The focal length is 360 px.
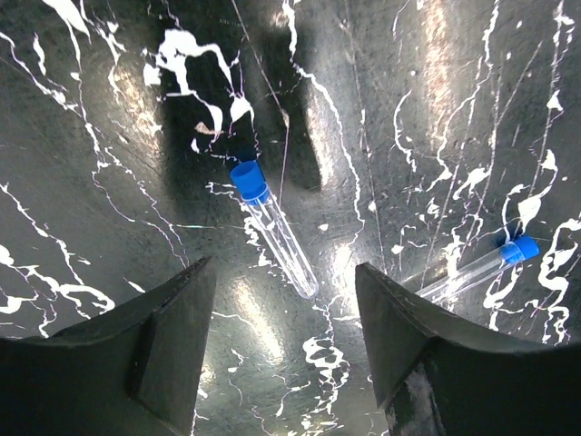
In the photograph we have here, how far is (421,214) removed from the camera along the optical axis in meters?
0.190

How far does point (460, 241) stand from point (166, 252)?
0.539 feet

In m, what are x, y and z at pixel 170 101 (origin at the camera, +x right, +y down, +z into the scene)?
(-0.047, -0.046, 0.135)

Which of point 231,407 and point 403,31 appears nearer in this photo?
point 403,31

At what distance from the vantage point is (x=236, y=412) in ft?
0.895

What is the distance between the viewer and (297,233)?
7.19 inches

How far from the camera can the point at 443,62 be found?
14.5cm

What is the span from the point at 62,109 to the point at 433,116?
0.498ft

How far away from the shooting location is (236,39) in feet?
0.418

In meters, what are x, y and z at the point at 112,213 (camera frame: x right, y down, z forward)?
(-0.080, -0.004, 0.158)

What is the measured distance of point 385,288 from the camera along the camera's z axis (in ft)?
0.360

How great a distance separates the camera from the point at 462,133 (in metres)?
0.166

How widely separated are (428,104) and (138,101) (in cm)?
12.0

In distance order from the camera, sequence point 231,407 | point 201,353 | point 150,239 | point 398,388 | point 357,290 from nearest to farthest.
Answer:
point 398,388 < point 201,353 < point 357,290 < point 150,239 < point 231,407

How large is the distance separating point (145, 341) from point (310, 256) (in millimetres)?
125

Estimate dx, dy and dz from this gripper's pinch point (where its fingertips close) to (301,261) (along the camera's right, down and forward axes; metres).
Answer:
(0.007, 0.002, 0.043)

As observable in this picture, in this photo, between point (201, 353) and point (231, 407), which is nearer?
point (201, 353)

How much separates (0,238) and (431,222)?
8.26 inches

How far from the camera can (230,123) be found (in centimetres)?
14.4

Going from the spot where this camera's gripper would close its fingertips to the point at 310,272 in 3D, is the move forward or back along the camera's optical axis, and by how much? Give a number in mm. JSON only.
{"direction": "forward", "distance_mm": 47}

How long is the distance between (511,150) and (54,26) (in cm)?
20.0

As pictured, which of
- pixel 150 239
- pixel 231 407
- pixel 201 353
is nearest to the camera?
pixel 201 353

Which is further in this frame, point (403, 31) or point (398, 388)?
point (403, 31)

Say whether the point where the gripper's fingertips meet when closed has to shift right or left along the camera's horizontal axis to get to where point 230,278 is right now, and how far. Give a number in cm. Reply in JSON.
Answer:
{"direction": "left", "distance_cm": 3.2}

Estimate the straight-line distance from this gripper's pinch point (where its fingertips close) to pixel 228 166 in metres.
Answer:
0.051

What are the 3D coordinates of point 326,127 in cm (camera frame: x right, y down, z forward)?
(1.5, -4.0, 15.3)

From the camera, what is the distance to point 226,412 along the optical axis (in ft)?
0.886
